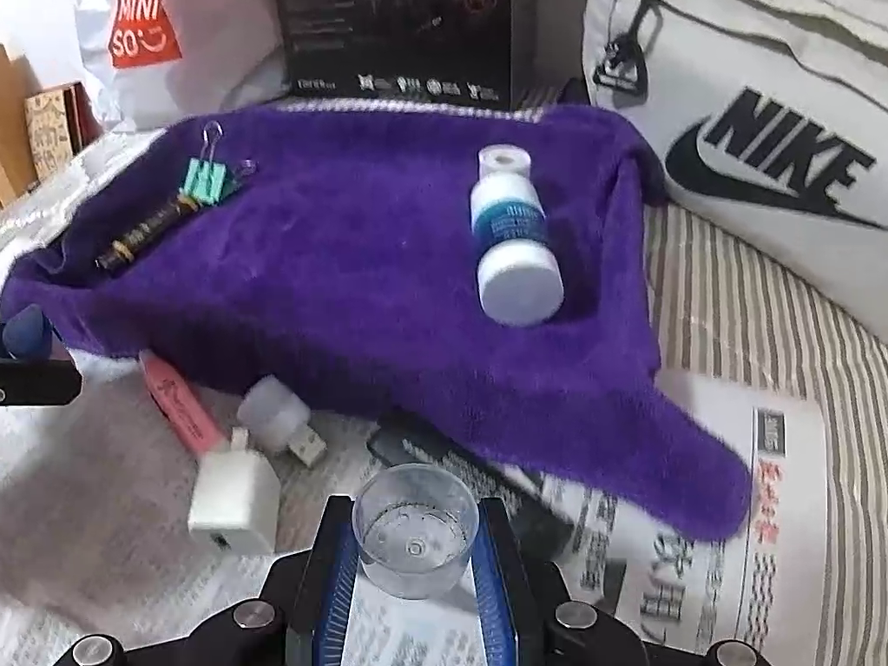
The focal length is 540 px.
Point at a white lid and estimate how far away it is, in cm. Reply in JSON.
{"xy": [517, 273], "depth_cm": 21.2}
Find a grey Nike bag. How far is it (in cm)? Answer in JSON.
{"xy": [821, 102], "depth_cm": 18.4}
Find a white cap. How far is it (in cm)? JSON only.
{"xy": [498, 161], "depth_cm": 27.9}
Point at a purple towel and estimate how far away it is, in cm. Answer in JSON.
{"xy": [334, 278], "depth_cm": 26.4}
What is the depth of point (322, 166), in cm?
34.2
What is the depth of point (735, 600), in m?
0.15
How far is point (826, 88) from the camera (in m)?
0.18
